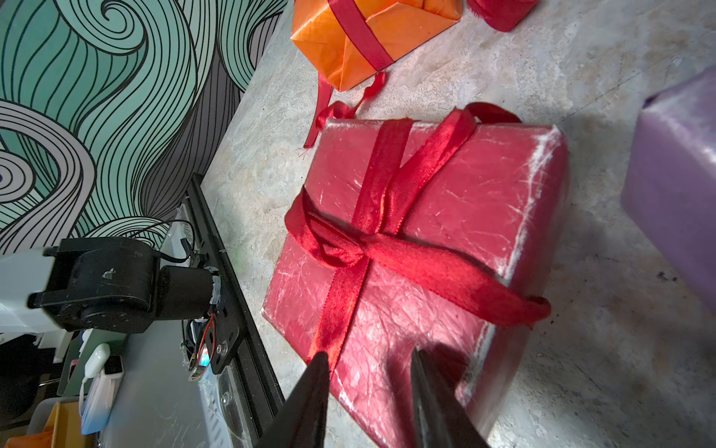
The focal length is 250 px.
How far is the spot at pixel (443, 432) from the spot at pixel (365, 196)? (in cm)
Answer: Roughly 9.7 cm in a straight line.
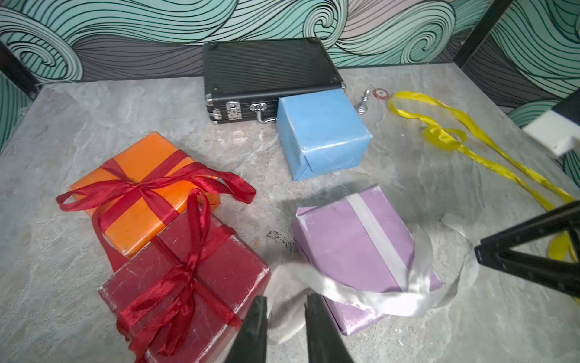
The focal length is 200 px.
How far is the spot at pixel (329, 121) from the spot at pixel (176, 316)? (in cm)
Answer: Roughly 32.7 cm in a straight line.
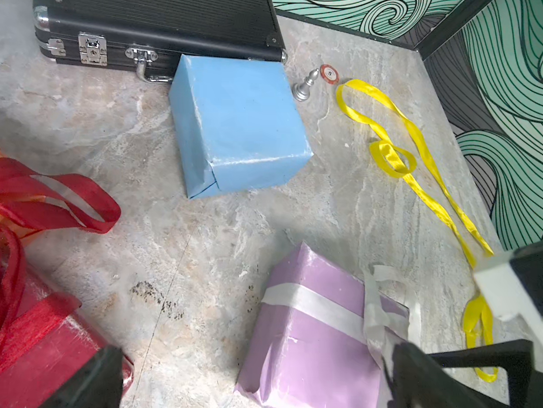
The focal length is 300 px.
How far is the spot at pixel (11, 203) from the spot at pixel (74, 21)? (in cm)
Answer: Roughly 19.6 cm in a straight line.
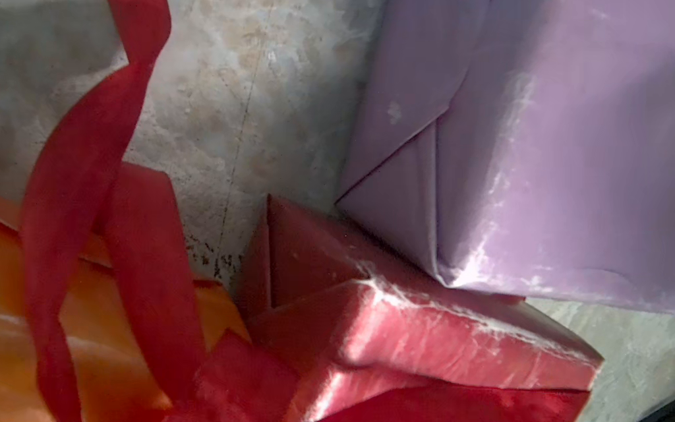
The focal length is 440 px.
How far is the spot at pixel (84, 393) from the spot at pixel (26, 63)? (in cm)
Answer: Roughly 10.9 cm in a straight line.
